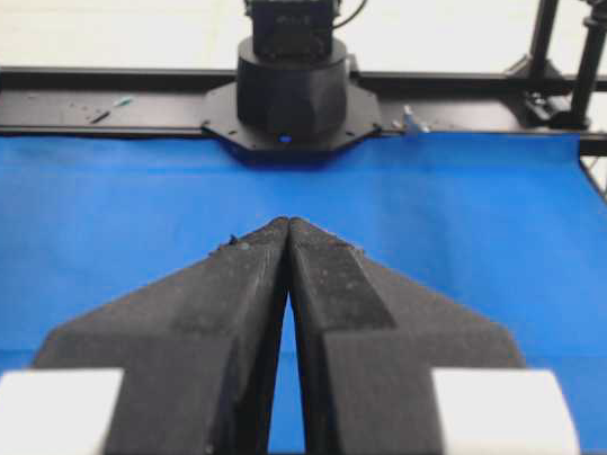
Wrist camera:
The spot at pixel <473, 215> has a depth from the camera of 27 in.
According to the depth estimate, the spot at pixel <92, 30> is 112 in from the camera.
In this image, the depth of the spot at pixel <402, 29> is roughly 112 in.
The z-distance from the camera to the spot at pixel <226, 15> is 119 in.
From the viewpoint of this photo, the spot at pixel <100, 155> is 30 in away.
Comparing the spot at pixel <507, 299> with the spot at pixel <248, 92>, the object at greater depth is the spot at pixel <248, 92>.
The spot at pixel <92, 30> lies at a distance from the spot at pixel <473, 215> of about 98 in.
